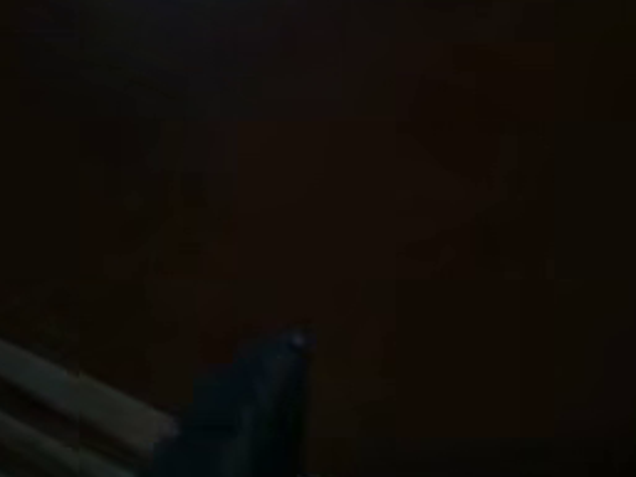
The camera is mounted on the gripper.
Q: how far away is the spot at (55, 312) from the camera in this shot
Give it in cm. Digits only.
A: 12.4
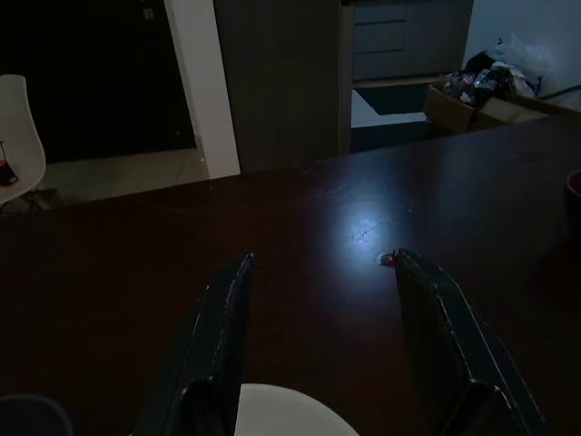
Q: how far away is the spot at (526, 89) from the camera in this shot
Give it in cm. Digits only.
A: 149.8
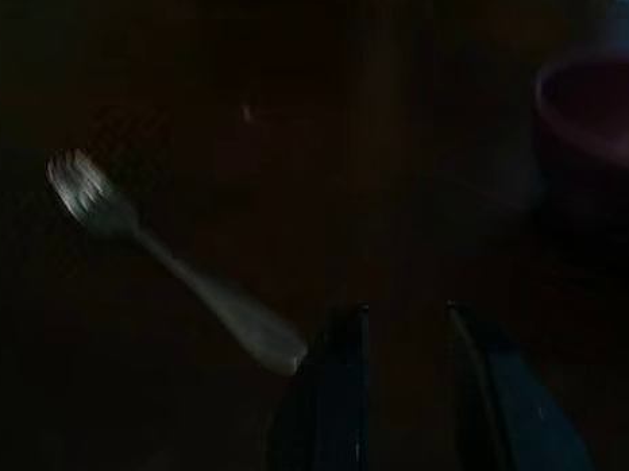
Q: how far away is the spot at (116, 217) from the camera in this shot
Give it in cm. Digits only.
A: 27.2
